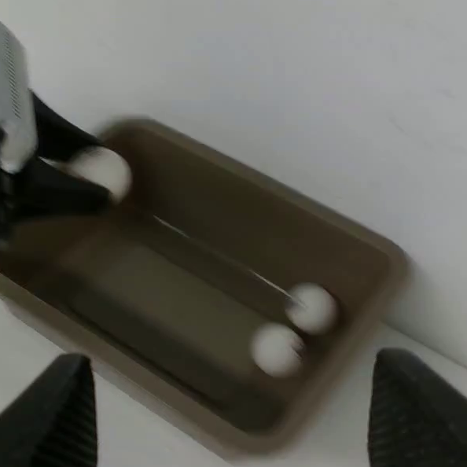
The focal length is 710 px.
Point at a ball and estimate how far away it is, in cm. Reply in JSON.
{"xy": [276, 345], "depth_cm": 41.4}
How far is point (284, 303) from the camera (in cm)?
43.7
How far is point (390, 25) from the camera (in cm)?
39.1
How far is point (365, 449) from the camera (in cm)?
40.2
